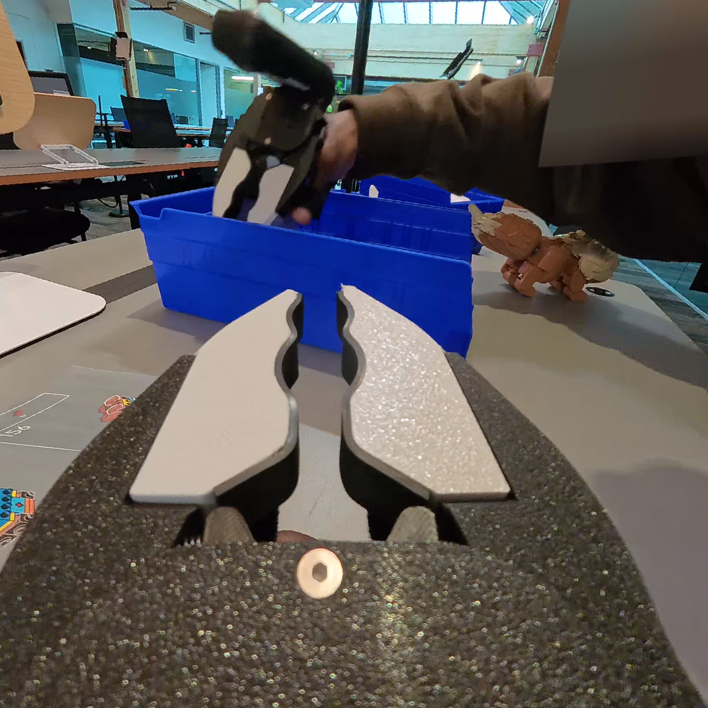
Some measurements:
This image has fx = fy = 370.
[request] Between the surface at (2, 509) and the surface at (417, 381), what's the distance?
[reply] 16.3 cm
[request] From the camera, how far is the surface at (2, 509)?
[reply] 13.5 cm
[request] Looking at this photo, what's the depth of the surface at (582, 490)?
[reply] 7.0 cm
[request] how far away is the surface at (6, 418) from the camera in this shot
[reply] 19.7 cm
